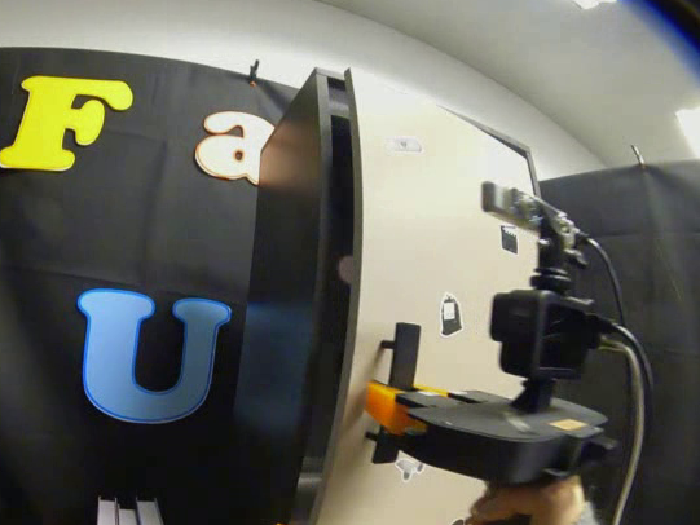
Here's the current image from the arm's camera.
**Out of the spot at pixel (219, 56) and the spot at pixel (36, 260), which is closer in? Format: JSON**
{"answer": "spot at pixel (36, 260)"}

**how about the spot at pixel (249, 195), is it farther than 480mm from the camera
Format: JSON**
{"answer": true}

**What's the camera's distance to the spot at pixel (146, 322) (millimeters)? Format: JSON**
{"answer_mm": 738}

